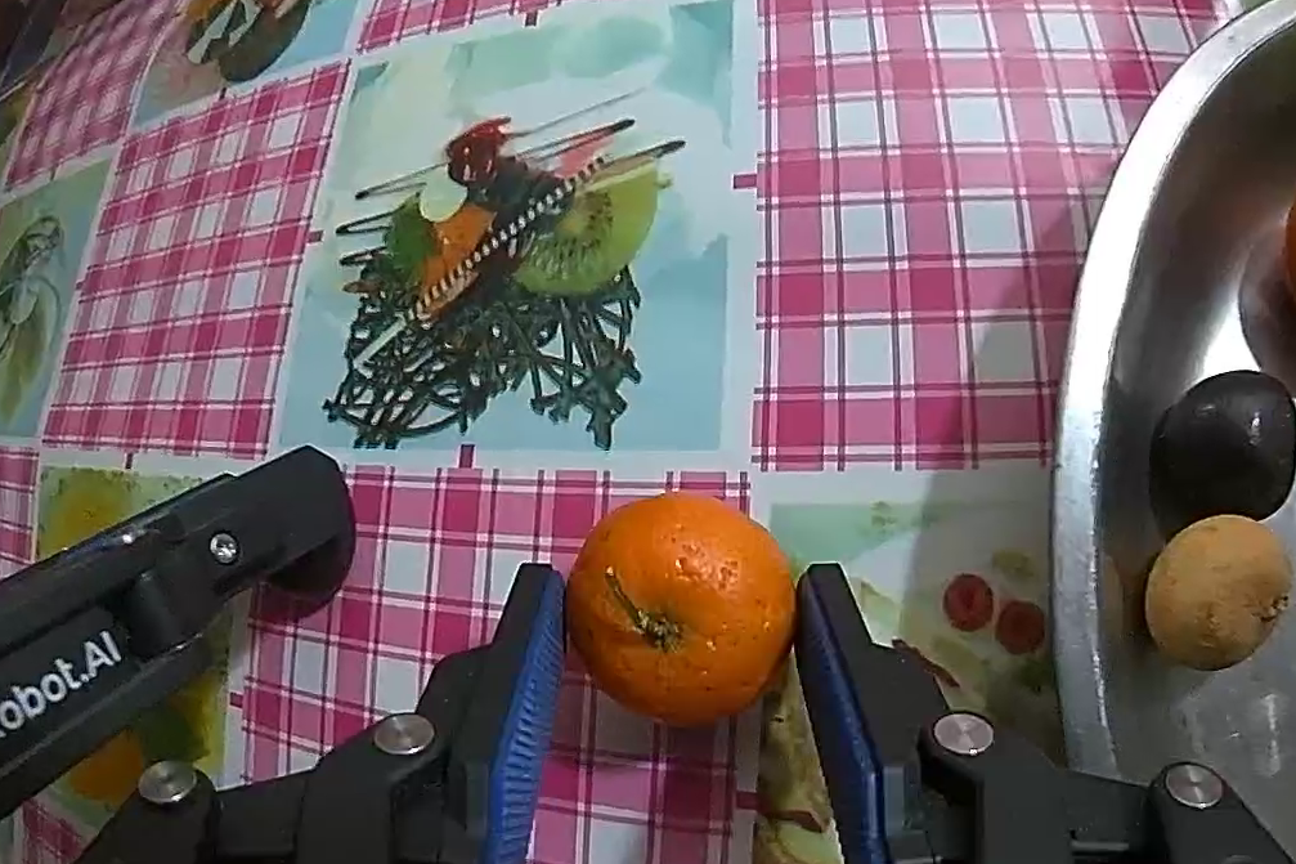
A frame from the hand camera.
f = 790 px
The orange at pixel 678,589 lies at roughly 0.11 m from the camera.
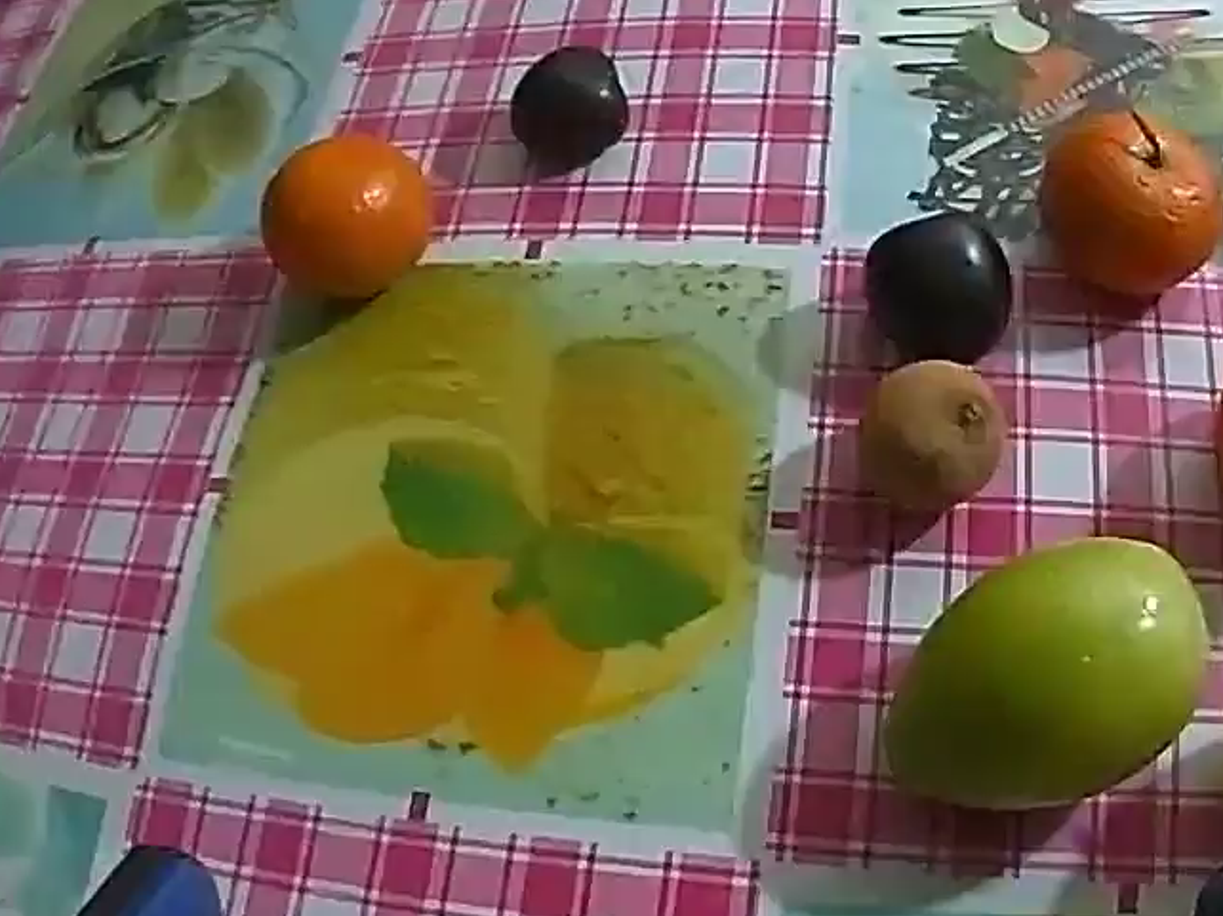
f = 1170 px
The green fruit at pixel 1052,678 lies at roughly 0.16 m from the camera.
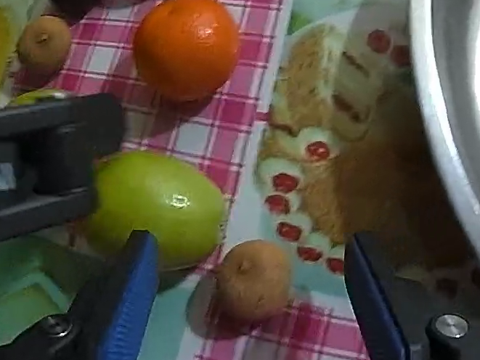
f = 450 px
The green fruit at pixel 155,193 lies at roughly 0.13 m from the camera.
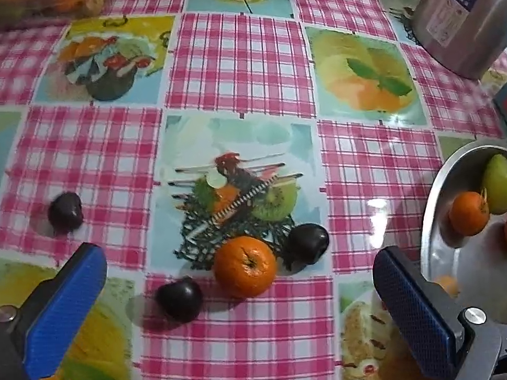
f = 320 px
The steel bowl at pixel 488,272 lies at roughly 0.20 m from the camera.
